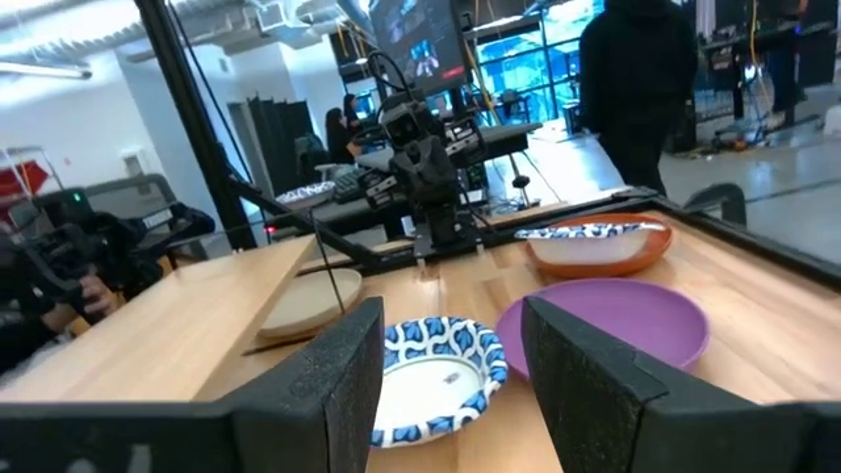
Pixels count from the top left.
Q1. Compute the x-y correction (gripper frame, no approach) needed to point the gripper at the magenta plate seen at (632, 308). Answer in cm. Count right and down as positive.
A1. (22.0, 17.5)

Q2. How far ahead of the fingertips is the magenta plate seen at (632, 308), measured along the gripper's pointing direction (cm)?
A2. 30.6

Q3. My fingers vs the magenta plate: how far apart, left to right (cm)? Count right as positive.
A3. 22.0

